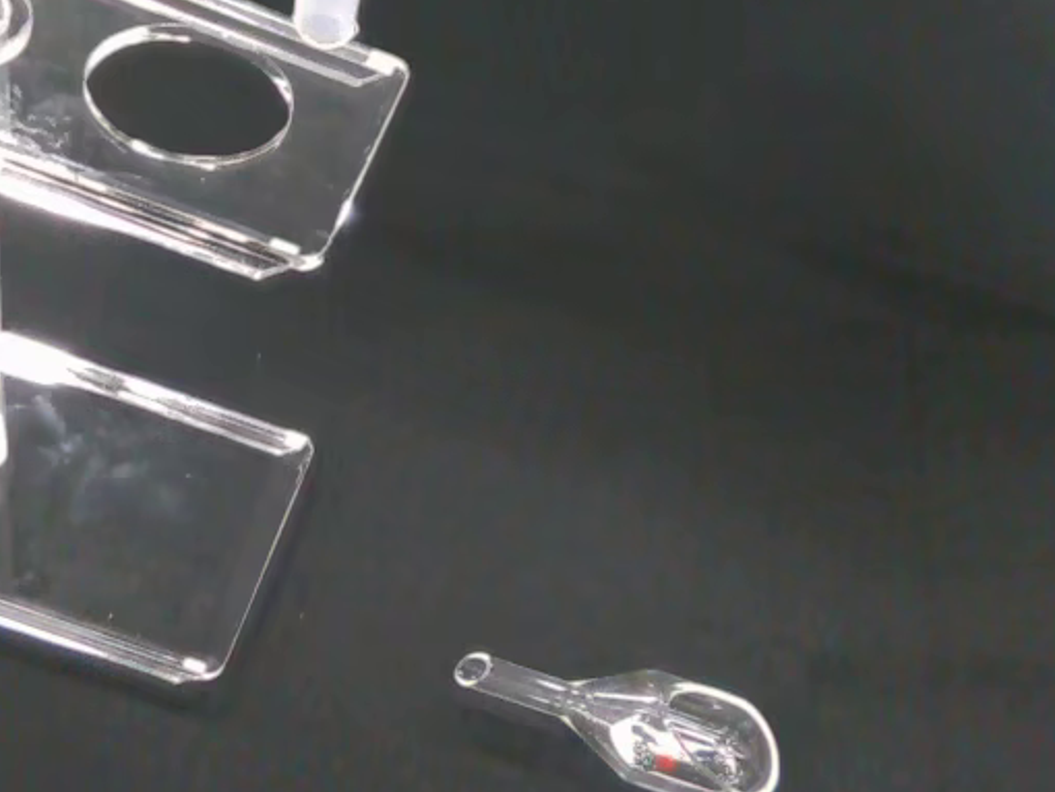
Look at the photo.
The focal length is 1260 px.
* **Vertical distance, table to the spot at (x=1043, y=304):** 0.0 cm
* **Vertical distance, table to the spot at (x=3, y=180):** 17.4 cm
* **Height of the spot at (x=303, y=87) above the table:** 18.3 cm
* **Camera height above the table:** 37.9 cm
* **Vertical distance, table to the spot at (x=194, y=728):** 0.0 cm
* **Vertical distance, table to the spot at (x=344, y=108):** 18.3 cm
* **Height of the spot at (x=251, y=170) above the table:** 18.2 cm
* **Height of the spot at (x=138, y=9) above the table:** 18.2 cm
